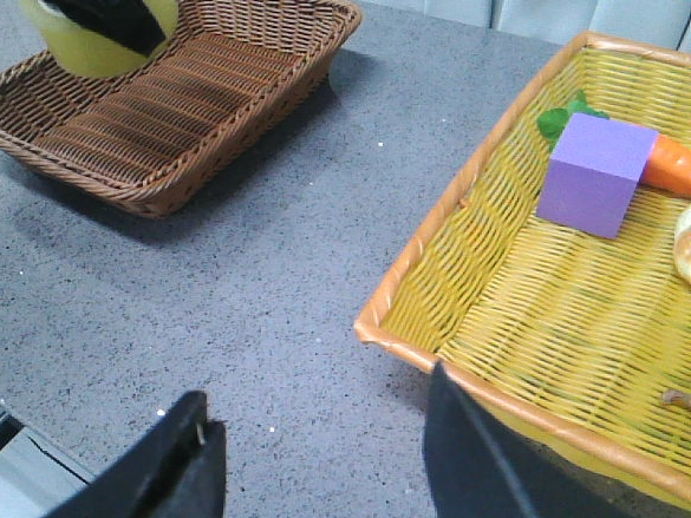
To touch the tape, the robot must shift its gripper 0.166 meters to the left, 0.077 meters up and 0.361 meters forward.
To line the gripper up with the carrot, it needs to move 0.270 meters to the right.
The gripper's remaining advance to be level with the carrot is 0.349 meters.
